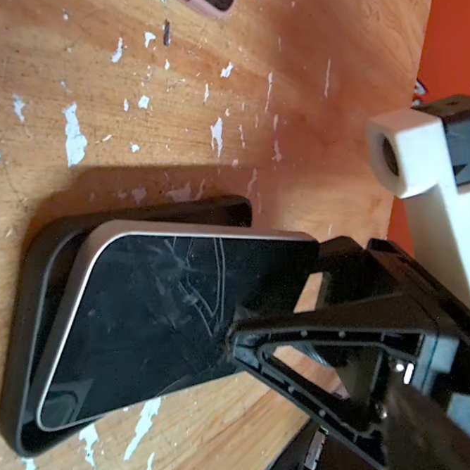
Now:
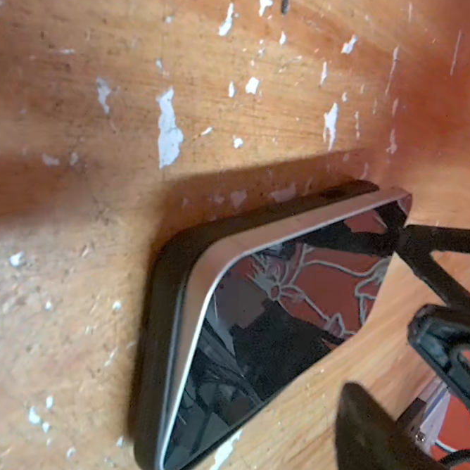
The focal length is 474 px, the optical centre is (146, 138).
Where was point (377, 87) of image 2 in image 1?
[257, 105]
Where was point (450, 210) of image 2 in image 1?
[342, 214]
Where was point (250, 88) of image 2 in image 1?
[142, 104]
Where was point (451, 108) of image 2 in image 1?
[329, 124]
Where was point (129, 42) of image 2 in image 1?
[38, 67]
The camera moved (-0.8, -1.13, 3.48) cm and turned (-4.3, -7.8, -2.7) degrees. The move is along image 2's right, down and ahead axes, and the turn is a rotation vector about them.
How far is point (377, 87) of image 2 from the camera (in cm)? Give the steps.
In image 1: (257, 105)
Lens distortion: small
Without the rotation = (257, 105) rotated by (4.3, 7.8, 2.7) degrees = (331, 74)
Shift in x = 331 - 377 = -46 px
Pixels from centre = 331 - 146 = 185 px
Depth = (focal length * move right - pixels from centre * move ahead) / shift = (474 * (-0.8) - 185 * 3.48) / (-46) = (-379.2 - 643.8) / (-46) = -1023 / (-46) = 22.2 cm
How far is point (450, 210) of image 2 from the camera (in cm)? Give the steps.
In image 1: (342, 214)
Lens distortion: small, but non-square pixels can throw off triangulation
Depth by eye ~ 39.0 cm
